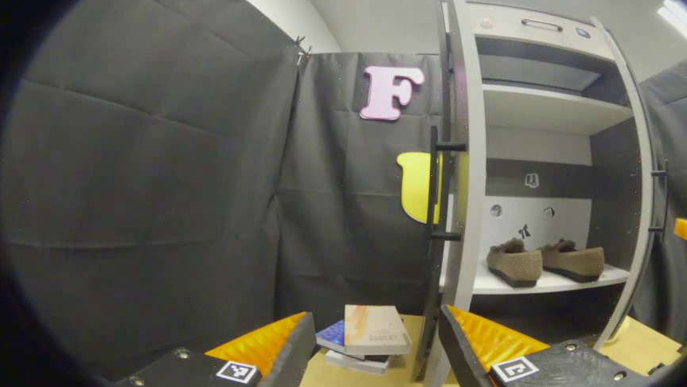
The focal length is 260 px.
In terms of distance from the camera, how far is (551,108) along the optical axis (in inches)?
17.88

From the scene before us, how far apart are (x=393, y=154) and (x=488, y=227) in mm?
537

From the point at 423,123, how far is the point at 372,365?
1.06 metres

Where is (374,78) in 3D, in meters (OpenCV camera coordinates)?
(0.135, -0.616, 1.085)

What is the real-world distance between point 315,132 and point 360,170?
285 mm

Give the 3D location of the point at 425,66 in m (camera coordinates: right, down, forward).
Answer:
(0.373, -0.681, 1.018)

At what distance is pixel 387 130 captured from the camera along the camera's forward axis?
1054 millimetres

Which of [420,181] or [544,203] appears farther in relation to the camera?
[420,181]

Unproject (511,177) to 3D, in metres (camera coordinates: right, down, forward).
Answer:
(0.496, -0.051, 0.637)

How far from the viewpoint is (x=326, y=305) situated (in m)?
1.11

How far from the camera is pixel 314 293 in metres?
1.12

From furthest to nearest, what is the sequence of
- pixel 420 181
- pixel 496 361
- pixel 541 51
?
pixel 420 181, pixel 541 51, pixel 496 361

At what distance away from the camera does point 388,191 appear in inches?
41.08

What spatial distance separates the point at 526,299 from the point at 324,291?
2.797 ft

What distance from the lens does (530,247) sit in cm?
60.2

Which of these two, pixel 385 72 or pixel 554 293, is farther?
pixel 385 72

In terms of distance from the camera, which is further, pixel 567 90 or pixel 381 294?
pixel 381 294

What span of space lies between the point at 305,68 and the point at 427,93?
636 millimetres

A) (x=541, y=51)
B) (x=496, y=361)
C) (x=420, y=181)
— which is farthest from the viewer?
(x=420, y=181)

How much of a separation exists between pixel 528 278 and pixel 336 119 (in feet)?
3.34

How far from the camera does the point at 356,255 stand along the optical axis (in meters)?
1.07

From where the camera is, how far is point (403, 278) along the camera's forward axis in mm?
1017

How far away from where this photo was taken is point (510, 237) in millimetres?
628
